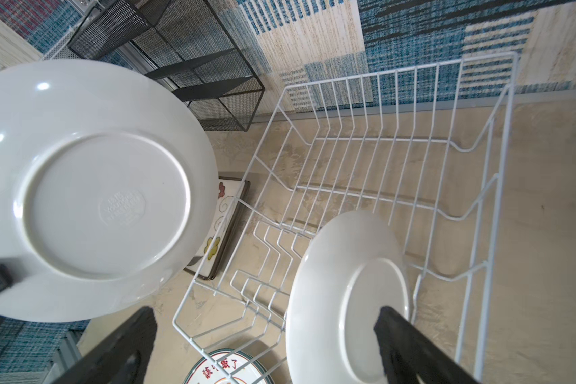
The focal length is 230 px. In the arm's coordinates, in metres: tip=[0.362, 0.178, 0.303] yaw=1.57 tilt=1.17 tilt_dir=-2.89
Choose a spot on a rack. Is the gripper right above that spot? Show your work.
Rack: pixel (376, 163)
Spot straight below the gripper: (344, 346)
Offset right in the image ~ 0.079 m
Offset up in the image ~ 0.269 m
Image right, in the arm's axes = (cos(yaw), sin(yaw)) = (cos(1.57), sin(1.57)) = (0.001, 1.000)
Image up, in the arm's axes = (-sin(yaw), cos(yaw)) = (-1.000, 0.001)
Move = offset right * image right + offset up * image up = 0.079 * (0.001, 1.000) + 0.269 * (-1.000, 0.001) = (-0.269, 0.079) m
Goal = tip + move = (0.362, 0.178) + (-0.269, 0.079) = (0.093, 0.257) m
Length of the move = sqrt((-0.269)**2 + 0.079**2) = 0.280 m
Lined up (within 0.02 m)? 0.280 >= 0.02, so no
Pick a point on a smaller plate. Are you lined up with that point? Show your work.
Smaller plate: pixel (206, 383)
Spot straight below the gripper: (344, 346)
Offset right in the image ~ -0.266 m
Offset up in the image ~ -0.030 m
Image right, in the arm's axes = (cos(yaw), sin(yaw)) = (cos(1.57), sin(1.57)) = (0.001, 1.000)
Image up, in the arm's axes = (-sin(yaw), cos(yaw)) = (-1.000, 0.001)
Move = offset right * image right + offset up * image up = -0.266 * (0.001, 1.000) + (-0.030) * (-1.000, 0.001) = (0.030, -0.266) m
Goal = tip + move = (0.362, 0.178) + (0.030, -0.266) = (0.392, -0.088) m
Length of the move = sqrt(0.030**2 + (-0.266)**2) = 0.268 m
Lined up (within 0.02 m)? 0.268 >= 0.02, so no
